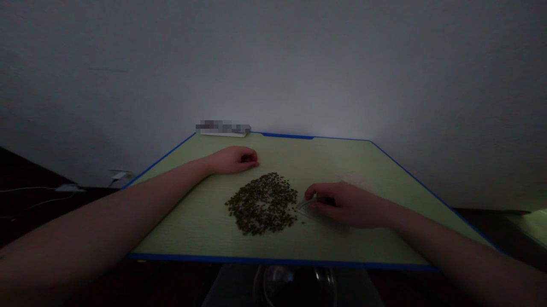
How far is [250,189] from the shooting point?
0.886 ft

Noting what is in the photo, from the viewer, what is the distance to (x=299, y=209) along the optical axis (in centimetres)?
24.5

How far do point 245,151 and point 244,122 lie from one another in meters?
0.246

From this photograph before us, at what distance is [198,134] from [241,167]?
0.254 meters

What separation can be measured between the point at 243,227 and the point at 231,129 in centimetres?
37.9

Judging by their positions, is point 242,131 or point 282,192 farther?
point 242,131

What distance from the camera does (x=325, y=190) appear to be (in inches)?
8.64

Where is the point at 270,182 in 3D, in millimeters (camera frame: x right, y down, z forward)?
(-13, 77, 288)

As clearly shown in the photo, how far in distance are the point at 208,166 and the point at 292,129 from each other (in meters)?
0.348

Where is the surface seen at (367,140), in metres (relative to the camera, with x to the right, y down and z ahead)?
(0.341, -0.071, 0.511)

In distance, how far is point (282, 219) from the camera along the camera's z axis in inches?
8.87

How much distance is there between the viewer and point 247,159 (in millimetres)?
343

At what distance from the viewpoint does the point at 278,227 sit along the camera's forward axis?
0.214 meters

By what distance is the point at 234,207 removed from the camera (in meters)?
0.237

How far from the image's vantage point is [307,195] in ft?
0.795

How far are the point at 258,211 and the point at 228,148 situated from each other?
18.5 centimetres

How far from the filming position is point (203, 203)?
0.238 meters

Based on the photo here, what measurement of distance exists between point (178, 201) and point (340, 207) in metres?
0.262

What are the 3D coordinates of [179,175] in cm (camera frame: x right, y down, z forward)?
(-16.4, 4.7, 23.2)
